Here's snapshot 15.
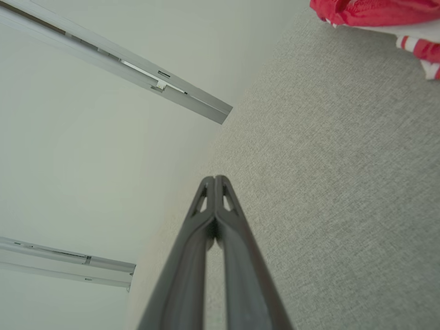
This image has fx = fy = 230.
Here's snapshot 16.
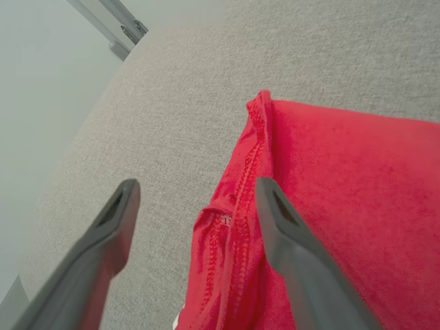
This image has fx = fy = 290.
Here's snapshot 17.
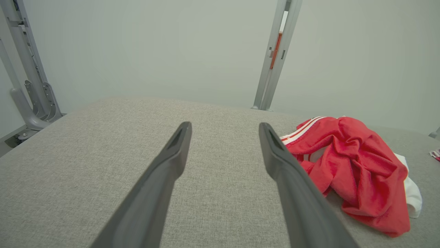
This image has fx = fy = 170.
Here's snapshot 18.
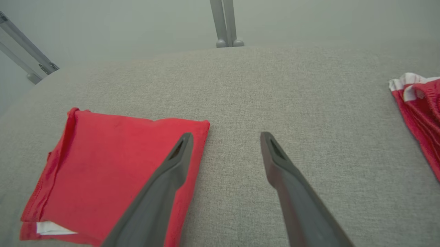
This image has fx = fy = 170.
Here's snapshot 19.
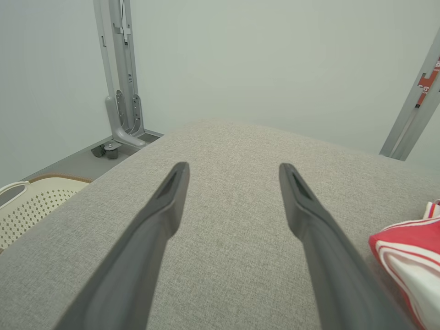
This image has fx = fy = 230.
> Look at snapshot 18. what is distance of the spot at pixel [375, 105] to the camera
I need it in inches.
8.4 inches
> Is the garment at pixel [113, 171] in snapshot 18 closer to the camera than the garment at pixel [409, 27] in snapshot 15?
no
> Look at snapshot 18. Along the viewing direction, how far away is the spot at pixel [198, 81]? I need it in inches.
11.9 inches
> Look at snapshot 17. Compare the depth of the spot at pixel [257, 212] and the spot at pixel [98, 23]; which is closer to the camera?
the spot at pixel [257, 212]
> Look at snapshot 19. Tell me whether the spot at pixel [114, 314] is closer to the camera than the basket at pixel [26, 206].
yes
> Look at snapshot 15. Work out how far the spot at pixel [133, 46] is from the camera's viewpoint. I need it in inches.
23.3 inches
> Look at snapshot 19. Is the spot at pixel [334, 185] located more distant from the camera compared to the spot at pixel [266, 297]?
yes
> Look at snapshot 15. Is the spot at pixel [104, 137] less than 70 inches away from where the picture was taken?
yes
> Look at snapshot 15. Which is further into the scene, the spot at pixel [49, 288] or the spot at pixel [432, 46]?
the spot at pixel [49, 288]
